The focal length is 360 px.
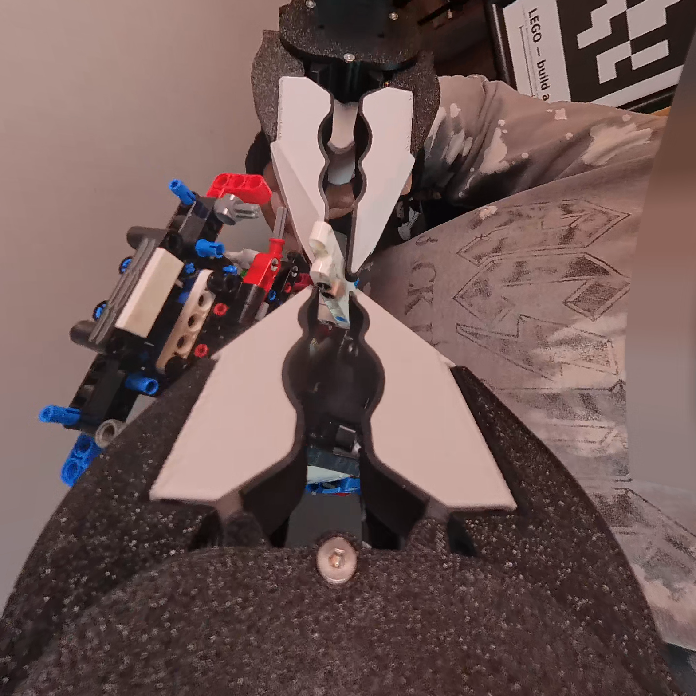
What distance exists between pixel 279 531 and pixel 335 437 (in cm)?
16.9

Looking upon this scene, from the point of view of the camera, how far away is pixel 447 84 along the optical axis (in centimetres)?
36.5

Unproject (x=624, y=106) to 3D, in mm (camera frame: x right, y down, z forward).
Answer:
(412, -362, 532)

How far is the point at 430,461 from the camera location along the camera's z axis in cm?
7.2

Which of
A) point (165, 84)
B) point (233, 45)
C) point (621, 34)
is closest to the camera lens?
point (165, 84)

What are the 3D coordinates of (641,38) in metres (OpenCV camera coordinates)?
(0.407, -0.432, 0.492)

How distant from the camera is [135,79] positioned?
0.203 metres

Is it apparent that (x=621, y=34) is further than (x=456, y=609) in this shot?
Yes

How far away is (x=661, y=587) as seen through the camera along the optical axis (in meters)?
0.231

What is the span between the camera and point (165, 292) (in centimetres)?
11.6

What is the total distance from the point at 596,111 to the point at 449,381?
0.408m

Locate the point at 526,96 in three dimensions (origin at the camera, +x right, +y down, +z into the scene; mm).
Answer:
(190, -270, 377)

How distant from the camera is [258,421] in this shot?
7.9cm

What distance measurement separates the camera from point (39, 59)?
16.3cm

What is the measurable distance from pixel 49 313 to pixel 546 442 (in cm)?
32.1

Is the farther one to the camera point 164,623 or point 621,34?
point 621,34

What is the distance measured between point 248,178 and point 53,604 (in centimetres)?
13.1

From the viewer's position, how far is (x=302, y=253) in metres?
0.152

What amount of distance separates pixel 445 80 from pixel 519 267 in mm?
225

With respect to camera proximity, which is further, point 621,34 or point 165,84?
point 621,34

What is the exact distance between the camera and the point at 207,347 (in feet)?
0.425

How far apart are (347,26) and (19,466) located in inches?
10.17

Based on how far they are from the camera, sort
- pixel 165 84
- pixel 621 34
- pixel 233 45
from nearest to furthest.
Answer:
pixel 165 84 → pixel 233 45 → pixel 621 34
